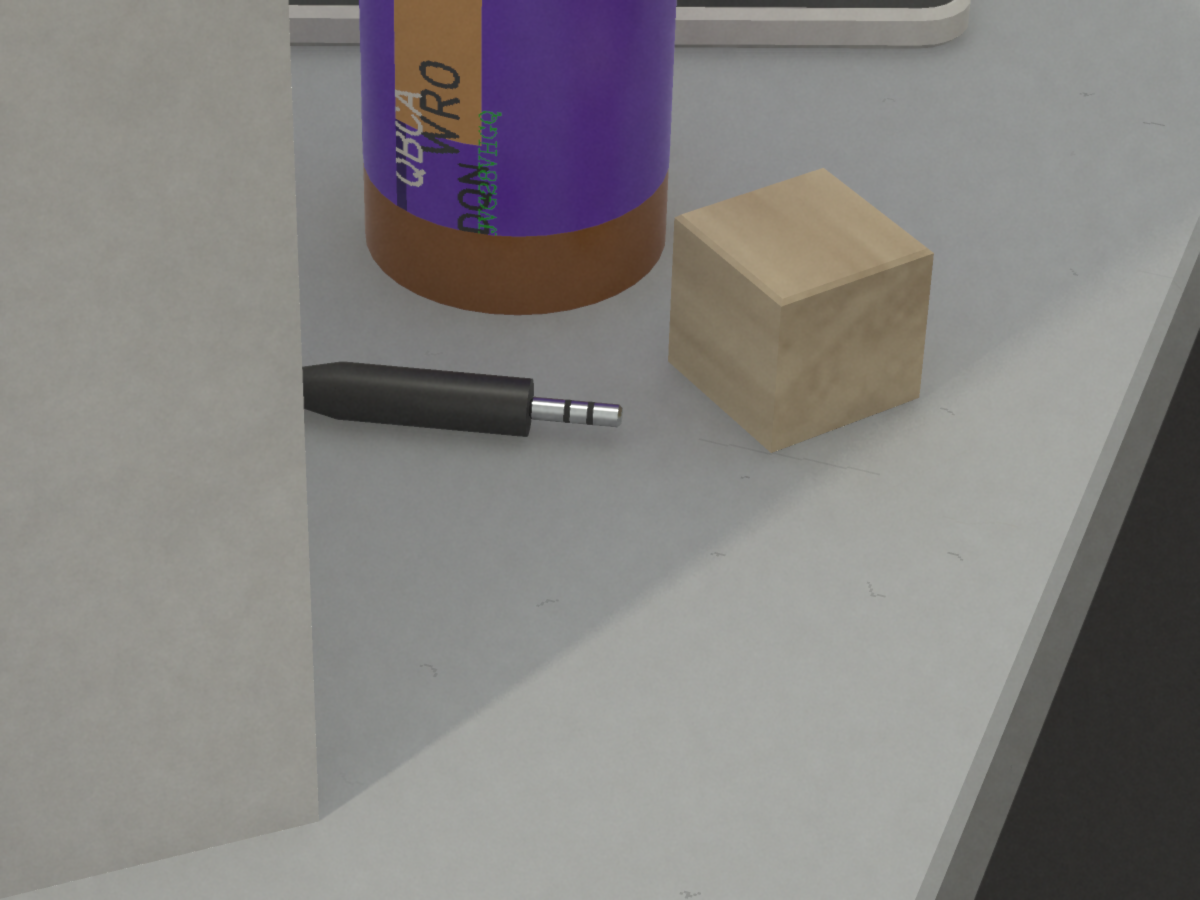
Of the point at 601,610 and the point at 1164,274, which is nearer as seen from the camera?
the point at 601,610

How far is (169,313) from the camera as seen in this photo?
0.370 m

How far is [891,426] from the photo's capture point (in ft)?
1.633

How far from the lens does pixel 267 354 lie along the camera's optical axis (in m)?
0.378

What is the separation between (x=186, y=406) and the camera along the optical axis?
0.378 metres

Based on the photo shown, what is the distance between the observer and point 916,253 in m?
0.486

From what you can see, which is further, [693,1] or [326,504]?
[693,1]

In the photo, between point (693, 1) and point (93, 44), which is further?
point (693, 1)

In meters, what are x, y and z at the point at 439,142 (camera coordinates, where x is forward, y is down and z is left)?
(0.504, -0.048, 0.025)

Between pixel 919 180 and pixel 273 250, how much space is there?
208mm

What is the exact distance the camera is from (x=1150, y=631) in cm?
147.6

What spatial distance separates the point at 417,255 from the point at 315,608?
0.265 ft

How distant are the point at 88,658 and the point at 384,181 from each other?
0.143 meters

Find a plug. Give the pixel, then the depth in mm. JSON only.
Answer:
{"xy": [441, 399], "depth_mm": 488}

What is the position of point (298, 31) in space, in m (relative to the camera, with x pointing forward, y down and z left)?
(0.584, -0.075, 0.054)

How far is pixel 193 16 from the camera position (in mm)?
349

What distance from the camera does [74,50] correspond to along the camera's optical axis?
0.346m
